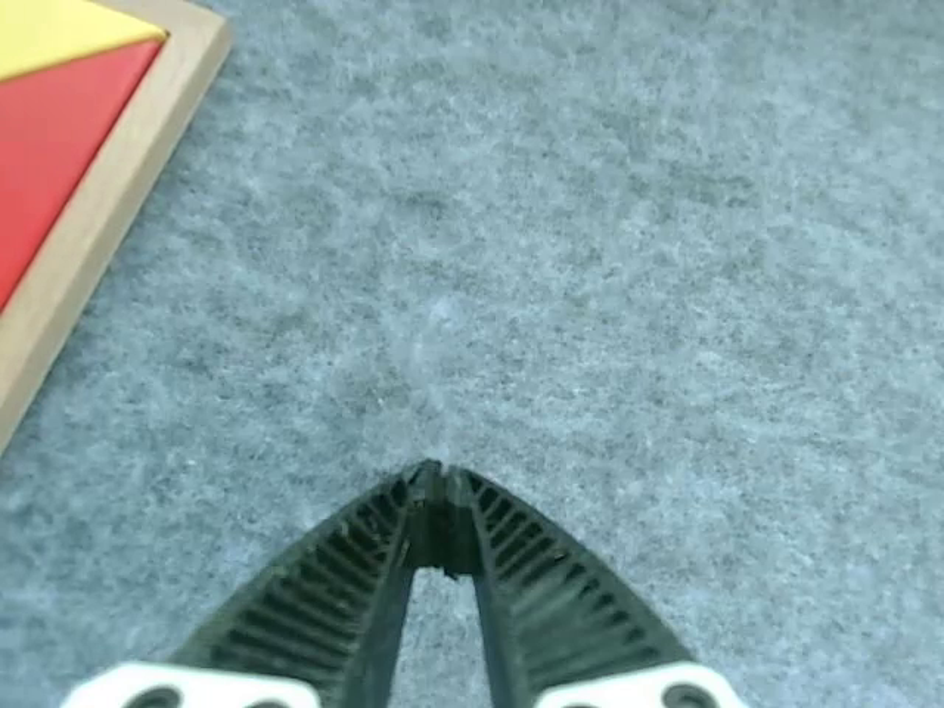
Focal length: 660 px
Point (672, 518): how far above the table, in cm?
0.0
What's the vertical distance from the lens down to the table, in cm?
15.0
